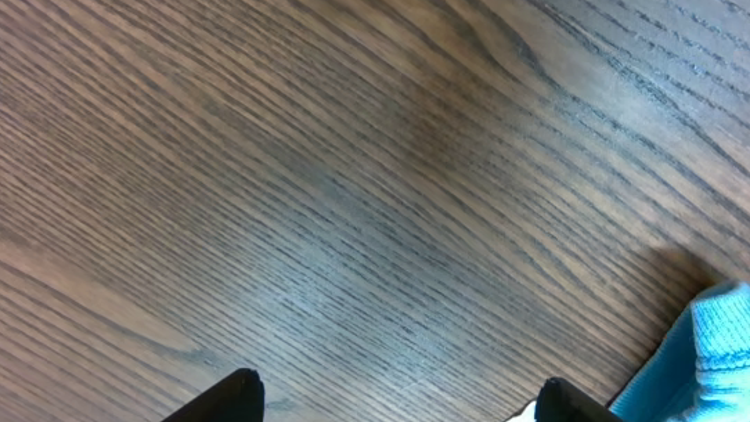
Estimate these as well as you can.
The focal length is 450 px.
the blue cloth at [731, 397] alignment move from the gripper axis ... 3.7 inches to the right and 1.0 inches down
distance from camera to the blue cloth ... 5.0 inches
